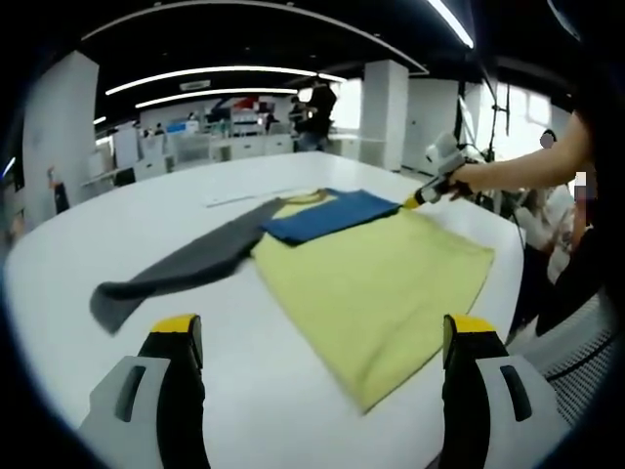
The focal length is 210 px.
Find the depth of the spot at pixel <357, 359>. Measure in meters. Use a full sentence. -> The z-distance from the camera to the spot at pixel <357, 359> is 0.156 m.
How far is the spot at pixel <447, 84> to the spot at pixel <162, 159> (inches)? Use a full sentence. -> The distance separating the spot at pixel <447, 84> and the spot at pixel <162, 159> is roughly 220.2 in.
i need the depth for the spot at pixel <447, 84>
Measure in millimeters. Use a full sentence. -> Measured from the camera, the spot at pixel <447, 84> is 3281 mm away.
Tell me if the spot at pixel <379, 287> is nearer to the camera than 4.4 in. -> No.
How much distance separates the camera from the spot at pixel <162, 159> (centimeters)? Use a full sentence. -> Seen from the camera, the spot at pixel <162, 159> lies at a depth of 164.1 cm.
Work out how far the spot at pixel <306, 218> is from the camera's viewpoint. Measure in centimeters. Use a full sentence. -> The range from the camera to the spot at pixel <306, 218> is 38.6 cm.
